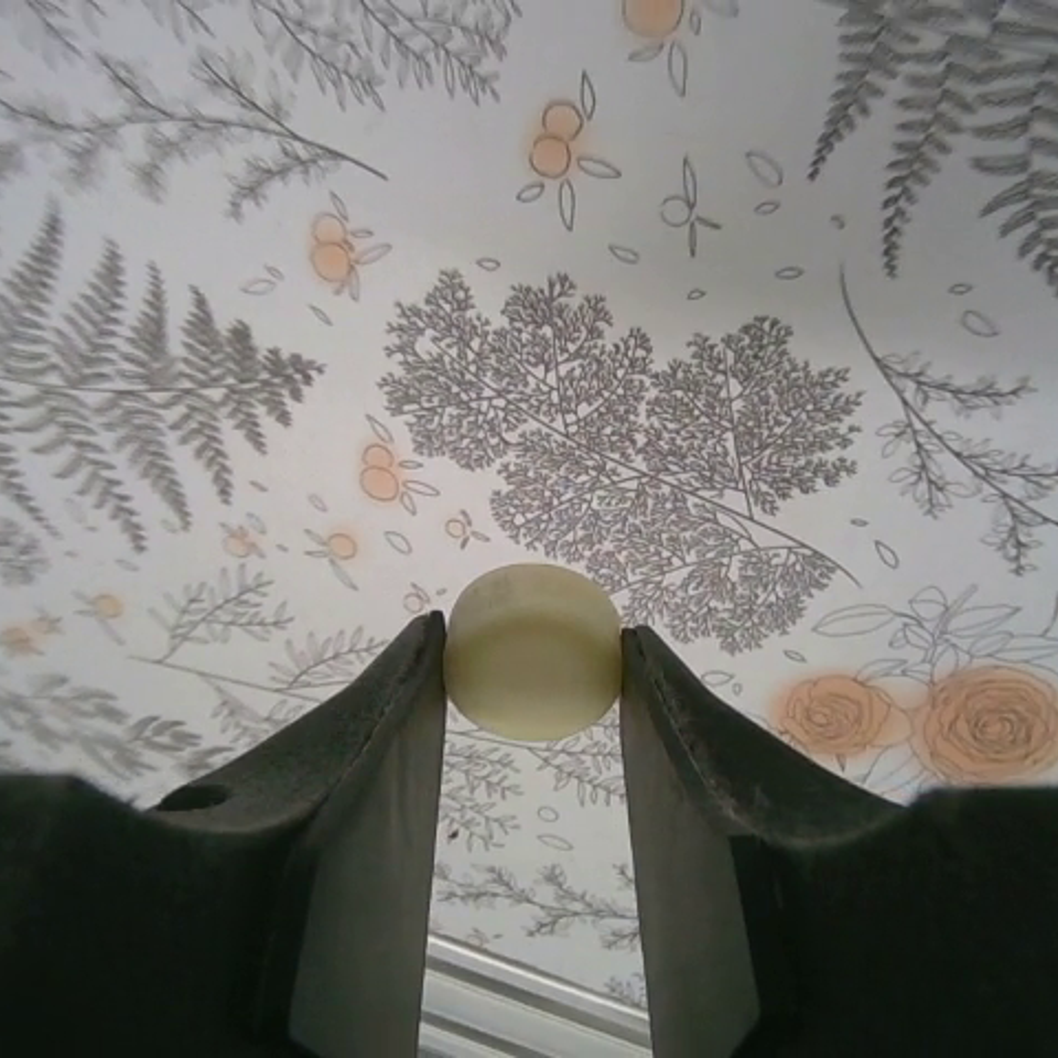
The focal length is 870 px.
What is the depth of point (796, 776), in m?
0.080
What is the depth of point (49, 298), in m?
0.239
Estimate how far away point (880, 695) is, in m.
0.235
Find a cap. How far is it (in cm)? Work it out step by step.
Position in the image: (534, 651)
Endpoints: (532, 563), (532, 741)
Span in pixels = 741 - 563 = 178 px
Real span ≈ 3.1 cm
Distance from the camera = focal length · real span / span in pixels = 870 · 3.1 / 178 = 15.2 cm
